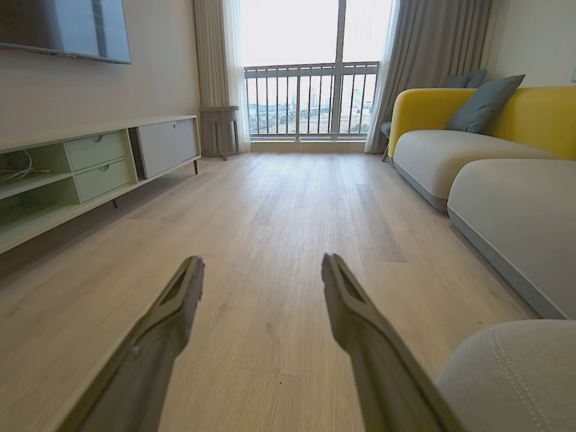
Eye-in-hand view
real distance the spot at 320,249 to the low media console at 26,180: 1.31 m
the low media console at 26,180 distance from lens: 1.15 m
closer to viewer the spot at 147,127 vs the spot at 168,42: the spot at 147,127
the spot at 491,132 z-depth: 2.21 m
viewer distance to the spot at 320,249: 1.37 m
